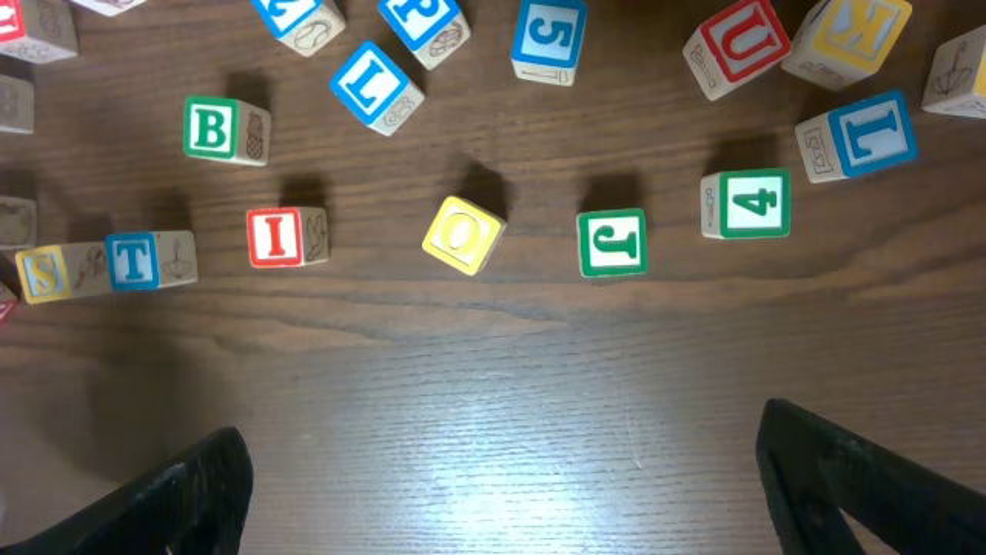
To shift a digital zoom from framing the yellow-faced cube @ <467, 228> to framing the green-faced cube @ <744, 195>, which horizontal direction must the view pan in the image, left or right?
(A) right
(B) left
A
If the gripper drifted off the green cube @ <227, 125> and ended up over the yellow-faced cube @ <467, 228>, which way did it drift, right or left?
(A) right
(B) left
A
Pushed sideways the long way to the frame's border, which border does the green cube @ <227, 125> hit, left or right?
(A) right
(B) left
A
